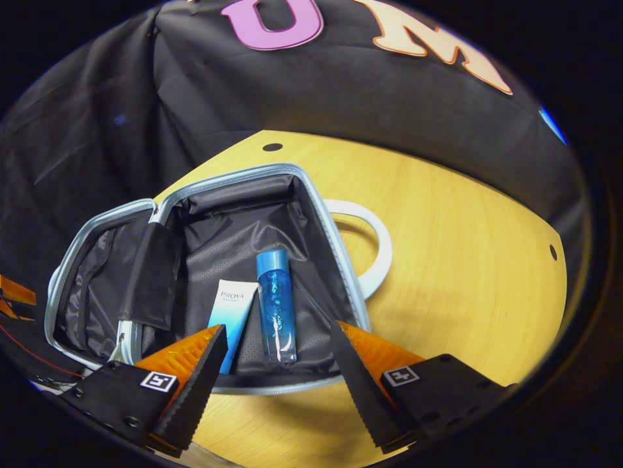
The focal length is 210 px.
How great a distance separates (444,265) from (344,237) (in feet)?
0.550

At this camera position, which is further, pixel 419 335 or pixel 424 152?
pixel 424 152

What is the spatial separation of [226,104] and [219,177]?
561 millimetres

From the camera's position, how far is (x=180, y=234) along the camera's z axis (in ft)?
0.886

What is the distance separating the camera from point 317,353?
0.176 metres

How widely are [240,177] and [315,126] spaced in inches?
15.62

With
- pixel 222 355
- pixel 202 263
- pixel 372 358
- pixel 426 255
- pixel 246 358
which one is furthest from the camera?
pixel 426 255

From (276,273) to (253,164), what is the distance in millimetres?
392

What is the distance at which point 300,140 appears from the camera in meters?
0.586

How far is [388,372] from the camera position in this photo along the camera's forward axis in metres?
0.071

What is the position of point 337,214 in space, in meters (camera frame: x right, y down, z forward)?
(0.044, -0.036, 0.344)

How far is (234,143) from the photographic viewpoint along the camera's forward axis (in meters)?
0.751

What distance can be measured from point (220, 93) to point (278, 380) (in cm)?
87.6

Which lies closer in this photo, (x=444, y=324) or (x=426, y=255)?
(x=444, y=324)

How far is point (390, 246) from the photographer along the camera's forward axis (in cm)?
21.6

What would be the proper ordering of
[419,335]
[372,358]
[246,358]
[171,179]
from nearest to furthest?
[372,358]
[246,358]
[419,335]
[171,179]

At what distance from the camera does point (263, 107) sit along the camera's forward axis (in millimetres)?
559

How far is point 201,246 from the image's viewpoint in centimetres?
27.0

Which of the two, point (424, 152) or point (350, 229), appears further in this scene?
point (424, 152)

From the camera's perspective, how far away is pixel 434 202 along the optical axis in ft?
1.206

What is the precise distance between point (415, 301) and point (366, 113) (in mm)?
499

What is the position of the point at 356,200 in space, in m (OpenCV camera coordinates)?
(0.084, -0.069, 0.372)

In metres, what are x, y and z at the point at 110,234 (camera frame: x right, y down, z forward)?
(-0.355, -0.004, 0.243)
